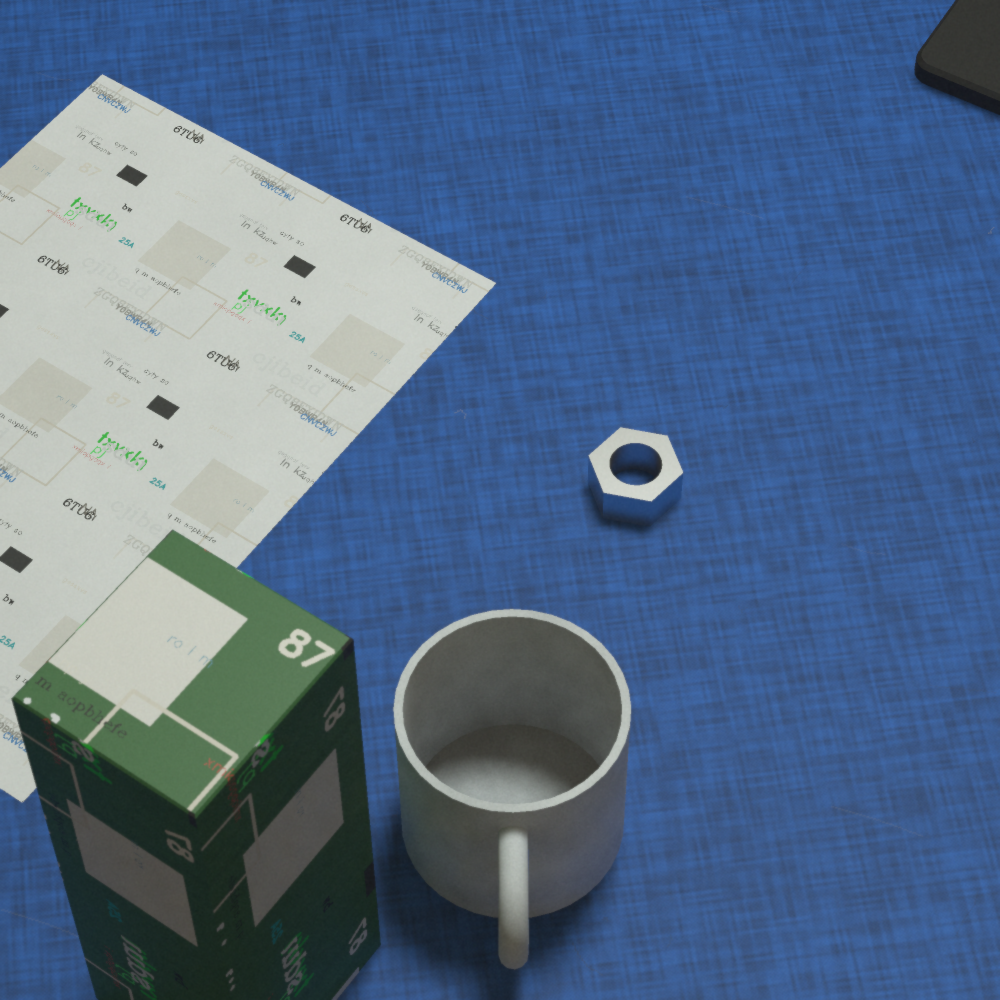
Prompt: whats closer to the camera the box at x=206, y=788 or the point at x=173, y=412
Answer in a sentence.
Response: Out of the box at x=206, y=788 and the point at x=173, y=412, closest to the camera is the box at x=206, y=788.

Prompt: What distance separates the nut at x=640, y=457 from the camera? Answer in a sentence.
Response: In this image, the depth of the nut at x=640, y=457 is roughly 106.7 cm.

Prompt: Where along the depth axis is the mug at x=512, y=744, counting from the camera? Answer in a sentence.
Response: The distance from the camera to the mug at x=512, y=744 is 99.6 cm.

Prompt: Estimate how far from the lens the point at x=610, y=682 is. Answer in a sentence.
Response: The depth of the point at x=610, y=682 is 93.7 cm.

